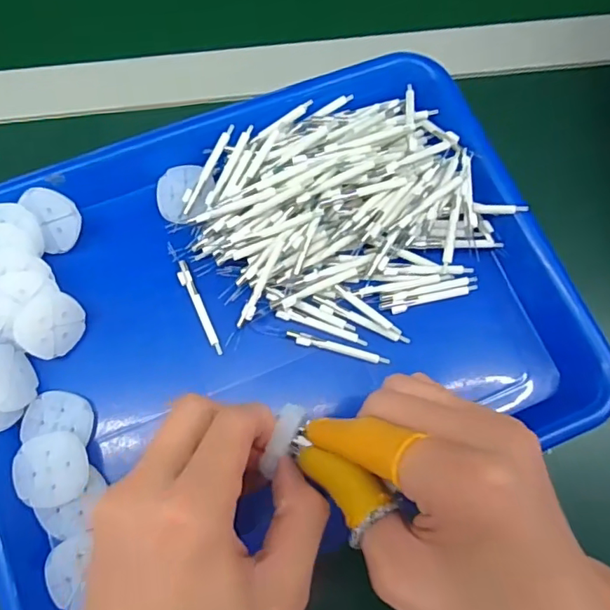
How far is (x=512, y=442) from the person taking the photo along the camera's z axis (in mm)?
190

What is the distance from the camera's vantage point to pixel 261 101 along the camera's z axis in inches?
12.40

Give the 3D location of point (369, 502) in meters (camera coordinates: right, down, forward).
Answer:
(0.026, 0.079, 0.211)

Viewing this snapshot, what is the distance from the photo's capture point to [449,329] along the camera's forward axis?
31.4 centimetres

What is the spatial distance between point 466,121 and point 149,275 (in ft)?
0.699

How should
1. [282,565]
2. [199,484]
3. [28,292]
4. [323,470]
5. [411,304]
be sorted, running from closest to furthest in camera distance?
[199,484]
[282,565]
[323,470]
[28,292]
[411,304]

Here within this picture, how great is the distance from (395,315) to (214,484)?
0.161 meters

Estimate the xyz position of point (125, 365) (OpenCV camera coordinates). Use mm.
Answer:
(-101, 34, 288)

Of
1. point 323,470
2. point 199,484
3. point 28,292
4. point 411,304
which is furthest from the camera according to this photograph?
point 411,304

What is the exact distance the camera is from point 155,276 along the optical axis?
0.300 metres

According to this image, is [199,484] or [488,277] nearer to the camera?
[199,484]

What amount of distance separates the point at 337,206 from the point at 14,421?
20.9 cm

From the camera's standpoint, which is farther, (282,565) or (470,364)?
(470,364)

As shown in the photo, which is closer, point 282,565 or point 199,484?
point 199,484

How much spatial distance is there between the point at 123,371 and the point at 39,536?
9.1 cm

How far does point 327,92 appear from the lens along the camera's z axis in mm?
320

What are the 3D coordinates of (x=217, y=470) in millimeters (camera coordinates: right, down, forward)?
(-32, 59, 186)

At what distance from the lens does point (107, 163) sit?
0.300 m

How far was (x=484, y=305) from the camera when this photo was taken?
321mm

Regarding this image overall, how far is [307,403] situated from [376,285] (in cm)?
7.8

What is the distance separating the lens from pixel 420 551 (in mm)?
193

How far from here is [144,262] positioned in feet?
0.990

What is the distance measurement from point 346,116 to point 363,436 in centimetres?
20.8
